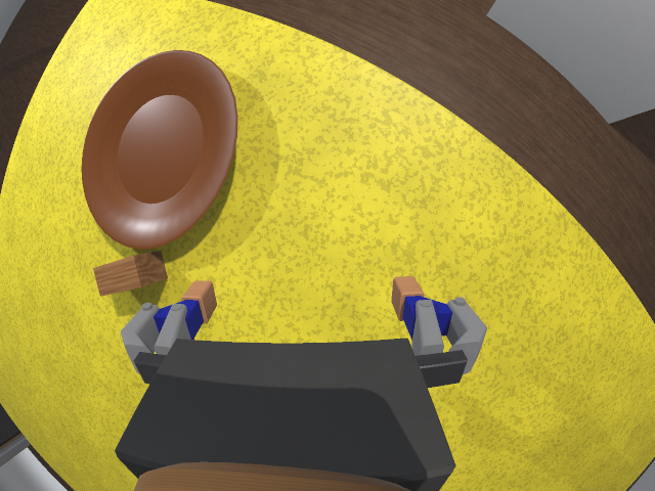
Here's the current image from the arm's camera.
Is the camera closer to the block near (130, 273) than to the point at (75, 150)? yes
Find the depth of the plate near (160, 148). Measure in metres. 0.236 m
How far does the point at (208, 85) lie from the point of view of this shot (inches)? 8.5 in
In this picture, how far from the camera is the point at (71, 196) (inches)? 10.0 in
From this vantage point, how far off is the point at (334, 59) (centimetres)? 22.1 cm
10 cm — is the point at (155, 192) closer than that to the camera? no
